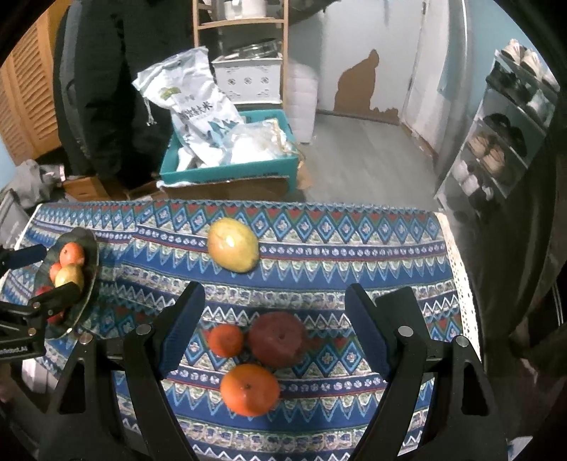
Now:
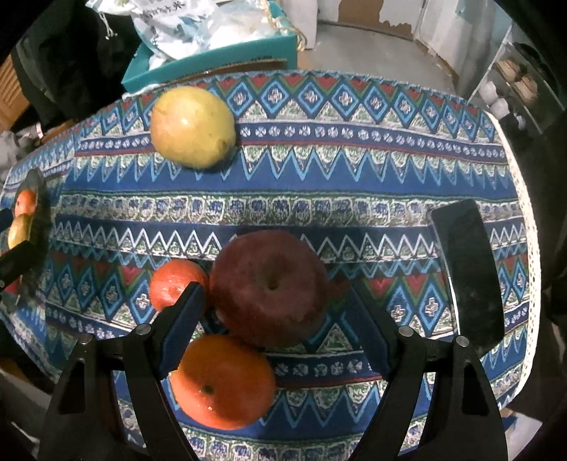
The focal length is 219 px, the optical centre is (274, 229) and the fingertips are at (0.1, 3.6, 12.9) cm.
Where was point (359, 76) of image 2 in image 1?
[337, 207]
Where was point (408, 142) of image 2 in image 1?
[365, 253]
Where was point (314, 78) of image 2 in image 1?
[307, 211]
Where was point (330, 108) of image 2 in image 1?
[316, 234]
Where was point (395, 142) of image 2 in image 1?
[356, 255]
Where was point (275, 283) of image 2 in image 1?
[283, 336]
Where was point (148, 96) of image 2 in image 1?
[193, 206]
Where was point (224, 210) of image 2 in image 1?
[250, 297]
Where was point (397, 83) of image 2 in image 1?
[363, 208]
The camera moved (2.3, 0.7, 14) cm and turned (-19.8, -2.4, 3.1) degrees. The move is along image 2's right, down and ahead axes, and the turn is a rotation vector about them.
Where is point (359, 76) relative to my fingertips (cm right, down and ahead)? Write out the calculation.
Match in image 1: (337, 207)
Lens distortion: too large to triangulate
Depth ≈ 18.9 cm
Right of the camera ≈ 9.6 cm
Down from the camera ≈ -17.2 cm
From the fingertips = (right, down, depth) - fingertips = (9.6, -17.2, 18.9) - (0.1, 3.6, 12.9) = (9.5, -20.8, 6.0) cm
Between the fingers? no
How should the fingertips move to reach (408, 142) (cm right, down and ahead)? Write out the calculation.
Match in image 1: (365, 253)
Lens distortion: too large to triangulate
Depth ≈ 18.4 cm
Right of the camera ≈ 14.0 cm
Down from the camera ≈ -9.1 cm
From the fingertips = (right, down, depth) - fingertips = (14.0, -9.1, 18.4) - (0.1, 3.6, 12.9) = (13.9, -12.7, 5.5) cm
Between the fingers? no
